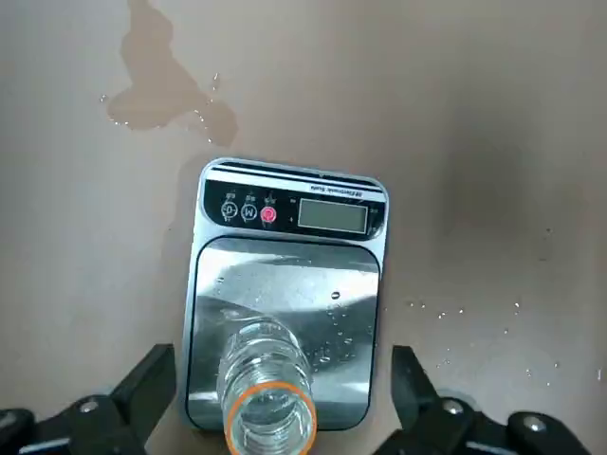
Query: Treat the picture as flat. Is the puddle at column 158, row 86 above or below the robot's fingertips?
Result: Above
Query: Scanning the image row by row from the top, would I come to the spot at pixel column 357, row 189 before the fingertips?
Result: Yes
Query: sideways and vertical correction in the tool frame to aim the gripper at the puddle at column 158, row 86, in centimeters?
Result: Left: 10.6 centimeters, up: 14.6 centimeters
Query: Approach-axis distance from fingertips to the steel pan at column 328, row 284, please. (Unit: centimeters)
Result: 11.7 centimeters
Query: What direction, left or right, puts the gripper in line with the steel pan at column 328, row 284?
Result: Right
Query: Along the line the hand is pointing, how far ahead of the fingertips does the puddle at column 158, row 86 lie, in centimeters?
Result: 14.2 centimeters
